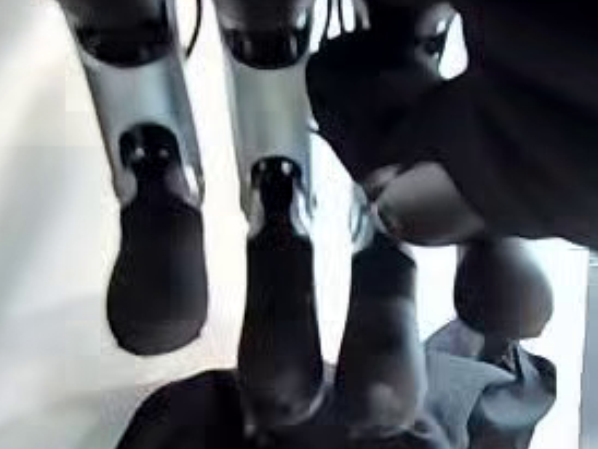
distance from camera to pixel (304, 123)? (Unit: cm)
It's roughly 12.3 cm from the lens.

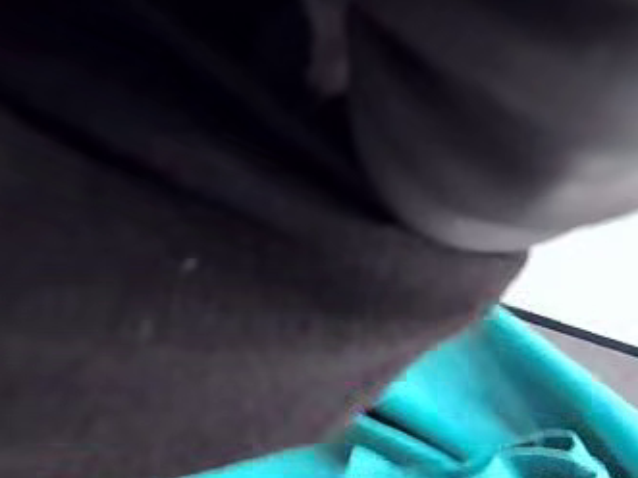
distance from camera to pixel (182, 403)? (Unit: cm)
It's roughly 6.9 cm from the lens.

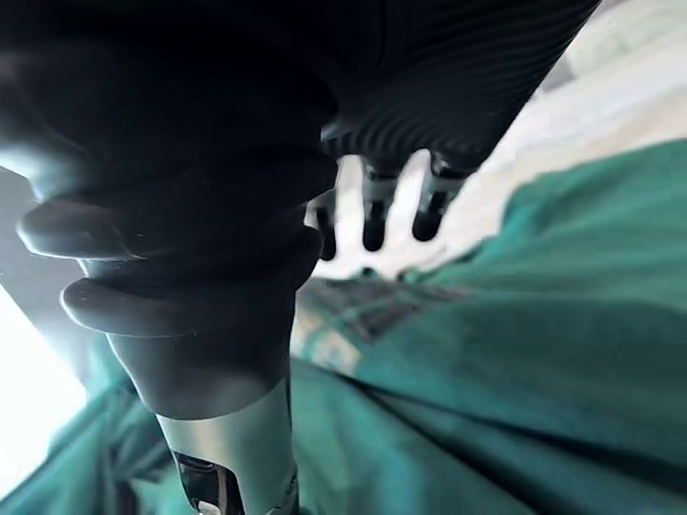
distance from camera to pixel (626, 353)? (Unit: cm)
It's roughly 9.5 cm from the lens.

